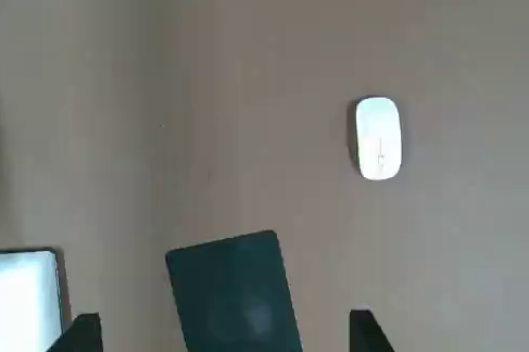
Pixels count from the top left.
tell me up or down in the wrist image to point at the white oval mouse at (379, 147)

In image space, the end effector points at the white oval mouse at (379, 147) after moving up.

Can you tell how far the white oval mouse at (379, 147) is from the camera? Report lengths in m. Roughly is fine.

Measured from the camera, the white oval mouse at (379, 147) is 0.56m away.

